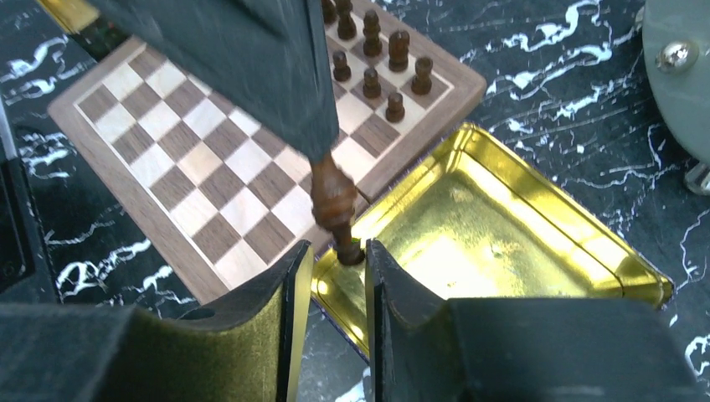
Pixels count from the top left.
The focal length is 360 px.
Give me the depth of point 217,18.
90 mm.
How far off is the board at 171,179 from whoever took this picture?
303 mm.
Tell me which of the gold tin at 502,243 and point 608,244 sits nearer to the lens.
Point 608,244.
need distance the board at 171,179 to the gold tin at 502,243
274 mm.
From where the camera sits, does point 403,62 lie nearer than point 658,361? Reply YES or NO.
NO.
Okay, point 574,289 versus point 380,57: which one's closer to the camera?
Point 574,289.
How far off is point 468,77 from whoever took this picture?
305 mm.
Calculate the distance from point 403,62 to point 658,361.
303 mm.
